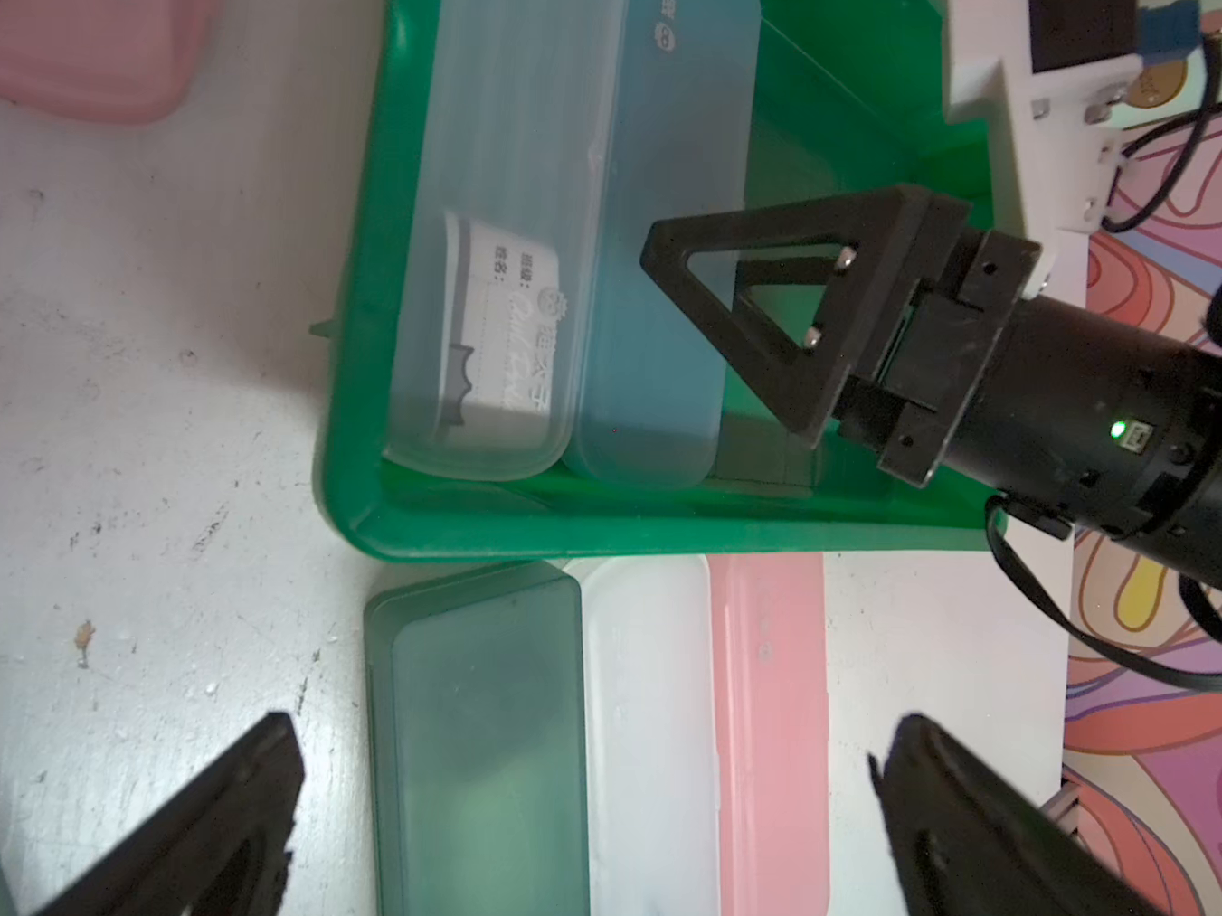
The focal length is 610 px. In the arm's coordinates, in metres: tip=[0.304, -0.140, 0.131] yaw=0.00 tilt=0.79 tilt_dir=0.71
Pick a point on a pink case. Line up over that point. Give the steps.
Pink case: at (771, 616)
Spot straight below the gripper: (357, 583)
Gap right in the image ≈ 0.188 m
Gap up in the image ≈ -0.041 m
Image right, in the arm's axes = (cos(yaw), sin(yaw)) = (cos(0.00), sin(0.00)) = (1.000, 0.000)
Image up, in the arm's axes = (-sin(yaw), cos(yaw)) = (0.000, 1.000)
Move = gap right × image right + gap up × image up = 0.188 × (1.000, 0.000) + (-0.041) × (0.000, 1.000) = (0.188, -0.041) m
Target = tip + move = (0.304, -0.140) + (0.188, -0.041) = (0.492, -0.181) m
Distance to move = √(0.188² + (-0.041)²) = 0.192 m
Lined up to begin with (within 0.02 m)? 0.192 ≥ 0.02, so no
